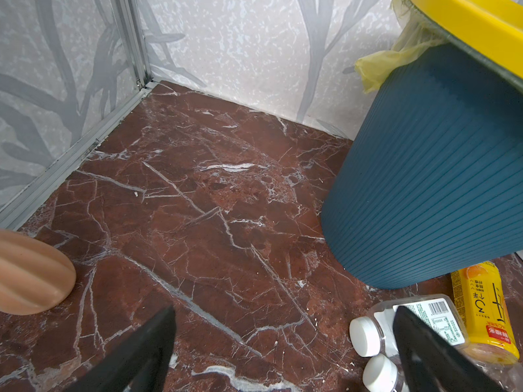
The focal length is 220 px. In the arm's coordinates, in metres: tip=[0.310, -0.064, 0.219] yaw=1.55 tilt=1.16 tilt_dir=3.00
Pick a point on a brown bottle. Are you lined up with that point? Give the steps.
Brown bottle: at (22, 272)
Spot straight below the gripper: (234, 362)
Gap right in the picture ≈ -0.195 m
Gap up in the picture ≈ 0.053 m
Picture right, in the arm's axes = (cos(yaw), sin(yaw)) = (cos(1.55), sin(1.55)) = (0.021, 1.000)
Picture up, in the arm's axes = (-sin(yaw), cos(yaw)) = (-1.000, 0.021)
Move = gap right × picture right + gap up × picture up = -0.195 × (0.021, 1.000) + 0.053 × (-1.000, 0.021) = (-0.057, -0.194) m
New position = tip + move = (0.310, -0.064) + (-0.057, -0.194) = (0.253, -0.258) m
Distance to move = √((-0.057)² + (-0.194)²) = 0.202 m
Lined up (within 0.02 m)? 0.202 ≥ 0.02, so no
